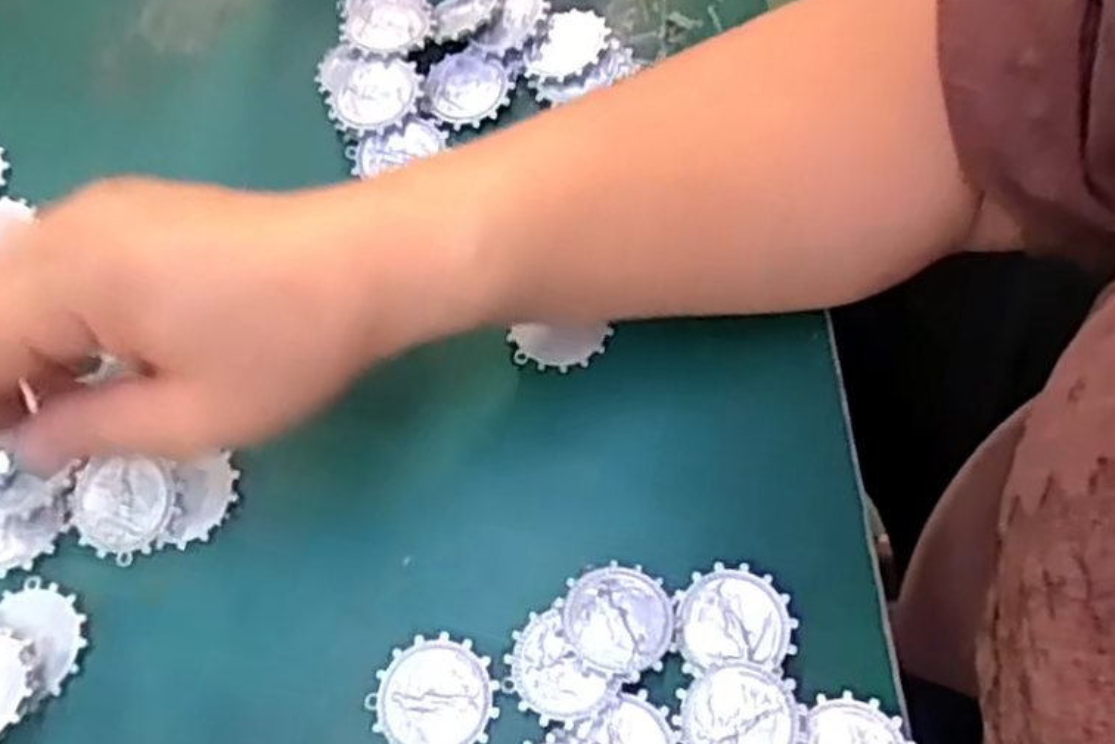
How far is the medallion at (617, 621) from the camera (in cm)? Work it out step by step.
Edge pixels: (614, 562), (615, 677)
Actual size ~ 3.2 cm
Size in the image = sqrt((615 - 614)**2 + (677 - 562)**2) = 115 px
Focal length ~ 990 px
Depth = focal length * actual size / size in the image = 990 * 3.2 / 115 = 27.5 cm
